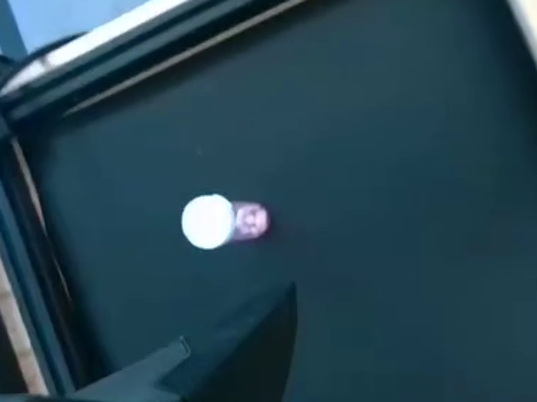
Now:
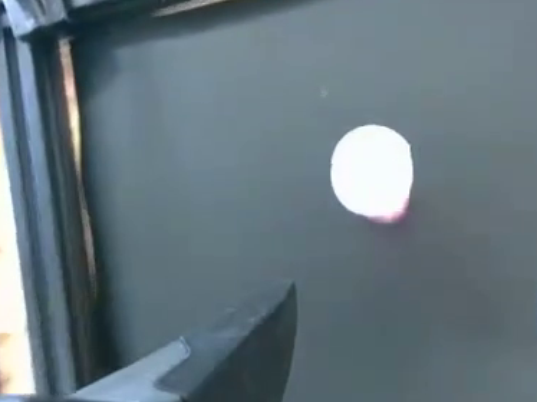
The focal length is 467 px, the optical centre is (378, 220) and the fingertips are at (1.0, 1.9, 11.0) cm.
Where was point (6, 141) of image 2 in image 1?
out of view
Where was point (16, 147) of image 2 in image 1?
out of view
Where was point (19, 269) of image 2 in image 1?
[18, 308]
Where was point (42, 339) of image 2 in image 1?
[44, 354]
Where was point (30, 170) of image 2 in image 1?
[10, 239]
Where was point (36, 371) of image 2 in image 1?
[45, 374]
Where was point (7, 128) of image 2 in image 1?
out of view
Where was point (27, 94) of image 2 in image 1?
out of view
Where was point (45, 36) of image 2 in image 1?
[1, 144]
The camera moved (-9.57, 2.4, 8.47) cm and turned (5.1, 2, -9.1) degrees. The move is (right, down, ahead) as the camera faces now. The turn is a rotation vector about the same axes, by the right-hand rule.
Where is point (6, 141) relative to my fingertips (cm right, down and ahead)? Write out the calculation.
In image 1: out of view, so can't triangulate
Depth by eye ≈ 21.8 cm
Right of the camera ≈ -17.7 cm
Down from the camera ≈ -3.7 cm
Offset = (right, down, depth) − fingertips = (-17.7, -3.7, 21.8) − (1.0, 1.9, 11.0) = (-18.7, -5.6, 10.8) cm
Between the fingers? no
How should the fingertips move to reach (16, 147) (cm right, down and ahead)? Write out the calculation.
In image 1: out of view, so can't triangulate
Depth by eye ≈ 21.7 cm
Right of the camera ≈ -17.1 cm
Down from the camera ≈ -3.5 cm
Offset = (right, down, depth) − fingertips = (-17.1, -3.5, 21.7) − (1.0, 1.9, 11.0) = (-18.1, -5.4, 10.7) cm
Between the fingers? no
